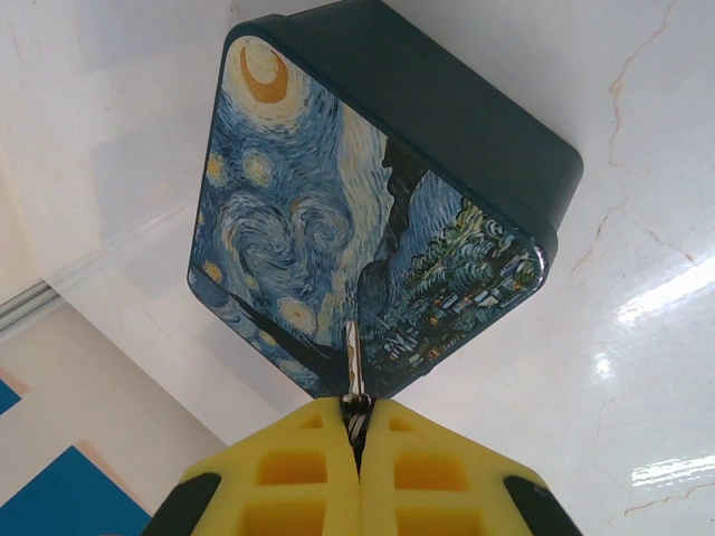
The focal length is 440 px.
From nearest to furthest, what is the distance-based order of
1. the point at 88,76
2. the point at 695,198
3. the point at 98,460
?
the point at 695,198 → the point at 88,76 → the point at 98,460

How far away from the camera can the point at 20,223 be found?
1.973 ft

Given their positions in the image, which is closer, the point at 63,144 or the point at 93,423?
the point at 63,144

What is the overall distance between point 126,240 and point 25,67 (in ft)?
0.558

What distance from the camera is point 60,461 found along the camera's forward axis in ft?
2.137

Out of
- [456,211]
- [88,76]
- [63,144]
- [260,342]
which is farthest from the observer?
[63,144]

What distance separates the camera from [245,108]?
0.154 m

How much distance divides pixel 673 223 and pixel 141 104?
325 mm

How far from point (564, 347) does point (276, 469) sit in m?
0.205

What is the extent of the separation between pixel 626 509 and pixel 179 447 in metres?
0.653

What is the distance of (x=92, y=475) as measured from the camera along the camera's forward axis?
25.81 inches

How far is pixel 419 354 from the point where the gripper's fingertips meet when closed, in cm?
9.0

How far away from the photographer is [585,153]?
0.570 feet

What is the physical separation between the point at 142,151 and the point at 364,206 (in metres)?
0.264

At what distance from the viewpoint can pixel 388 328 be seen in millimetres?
181

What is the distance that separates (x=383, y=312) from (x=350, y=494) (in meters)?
0.119

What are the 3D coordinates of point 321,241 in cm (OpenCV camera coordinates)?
(-1.3, -1.0, 17.3)

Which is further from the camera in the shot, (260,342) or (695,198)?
(260,342)

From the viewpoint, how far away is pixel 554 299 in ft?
0.720

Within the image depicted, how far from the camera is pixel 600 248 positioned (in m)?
0.192

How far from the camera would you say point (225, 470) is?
0.210 feet

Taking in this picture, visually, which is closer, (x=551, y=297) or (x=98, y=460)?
(x=551, y=297)

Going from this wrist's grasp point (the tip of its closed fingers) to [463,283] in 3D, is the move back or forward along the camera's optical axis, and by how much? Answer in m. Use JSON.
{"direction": "forward", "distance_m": 0.053}

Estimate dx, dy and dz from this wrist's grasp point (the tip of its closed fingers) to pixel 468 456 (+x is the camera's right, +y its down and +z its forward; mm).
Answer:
(16, -4, -25)

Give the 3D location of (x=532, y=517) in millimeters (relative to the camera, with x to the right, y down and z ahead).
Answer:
(22, 31, 54)

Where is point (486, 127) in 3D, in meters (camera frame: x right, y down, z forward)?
(0.046, -0.048, 0.151)

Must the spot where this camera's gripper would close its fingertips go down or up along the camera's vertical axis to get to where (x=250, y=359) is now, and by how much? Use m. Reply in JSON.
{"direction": "down", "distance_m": 0.062}
